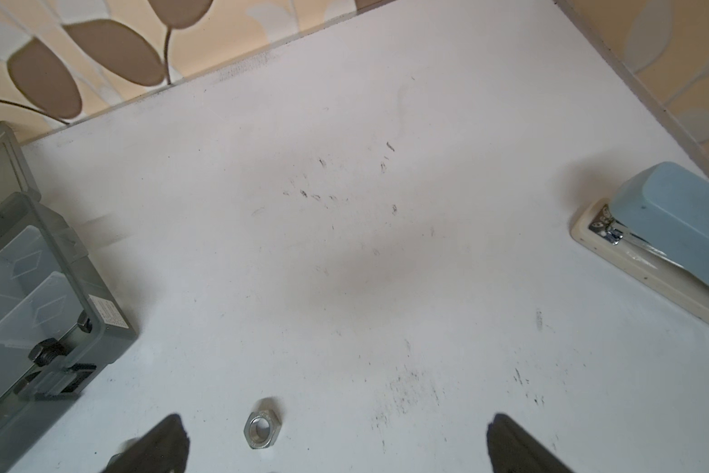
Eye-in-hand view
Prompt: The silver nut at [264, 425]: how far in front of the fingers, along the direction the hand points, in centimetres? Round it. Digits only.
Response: 10

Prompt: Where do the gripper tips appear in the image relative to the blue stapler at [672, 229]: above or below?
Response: Below

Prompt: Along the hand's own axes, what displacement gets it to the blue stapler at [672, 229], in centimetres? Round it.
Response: right 21 / up 2 / forward 11

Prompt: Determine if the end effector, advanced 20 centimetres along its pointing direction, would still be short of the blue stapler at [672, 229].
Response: Nope

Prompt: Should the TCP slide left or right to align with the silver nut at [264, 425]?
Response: left

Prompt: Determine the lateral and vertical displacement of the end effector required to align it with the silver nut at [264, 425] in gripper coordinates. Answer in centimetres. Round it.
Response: left 6 / down 13

